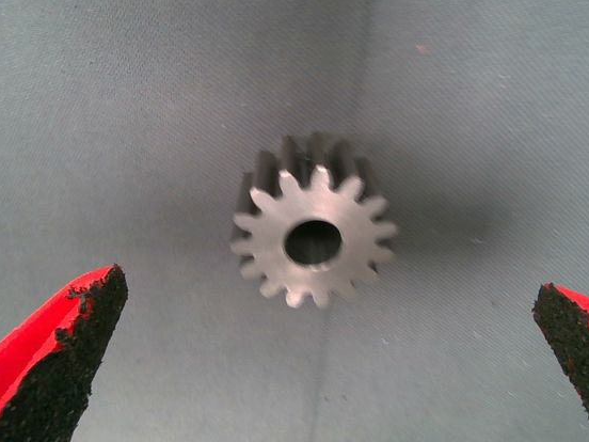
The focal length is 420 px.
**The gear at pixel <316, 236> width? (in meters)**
Close to 0.038 m.

